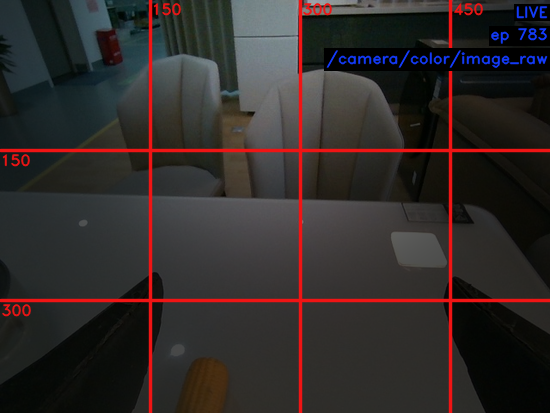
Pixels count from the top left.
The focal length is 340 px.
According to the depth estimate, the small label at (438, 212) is 30.8 inches from the camera.
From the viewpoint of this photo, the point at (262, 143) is 39.8 inches away.
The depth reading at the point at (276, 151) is 41.0 inches.
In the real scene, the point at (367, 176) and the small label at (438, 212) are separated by 11.9 inches, point to point.
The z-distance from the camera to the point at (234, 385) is 16.6 inches.
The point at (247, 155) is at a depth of 40.0 inches.
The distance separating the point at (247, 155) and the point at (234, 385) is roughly 27.9 inches.
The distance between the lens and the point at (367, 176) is 41.2 inches.
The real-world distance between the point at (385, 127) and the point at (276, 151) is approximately 12.8 inches.
